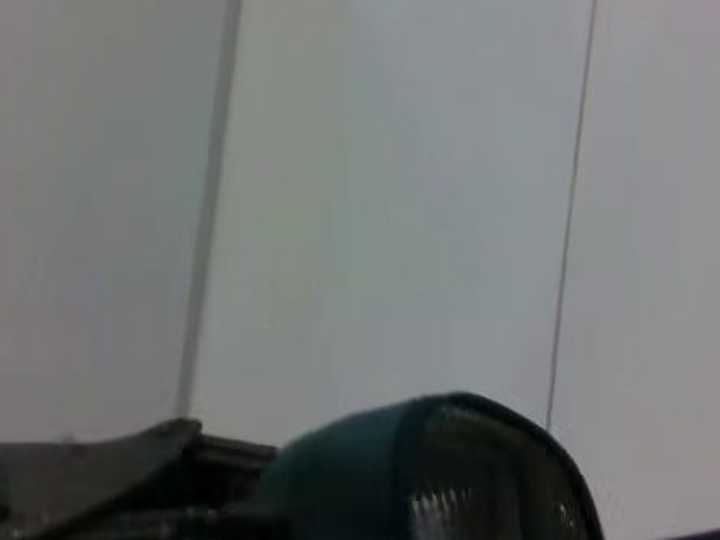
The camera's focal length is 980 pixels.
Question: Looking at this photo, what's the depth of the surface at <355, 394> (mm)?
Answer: 807

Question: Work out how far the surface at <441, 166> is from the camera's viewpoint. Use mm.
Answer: 726

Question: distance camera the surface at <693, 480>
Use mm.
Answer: 516

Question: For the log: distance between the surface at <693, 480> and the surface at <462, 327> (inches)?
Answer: 8.3

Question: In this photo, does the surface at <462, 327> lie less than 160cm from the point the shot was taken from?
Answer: Yep

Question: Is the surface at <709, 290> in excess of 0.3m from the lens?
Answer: Yep

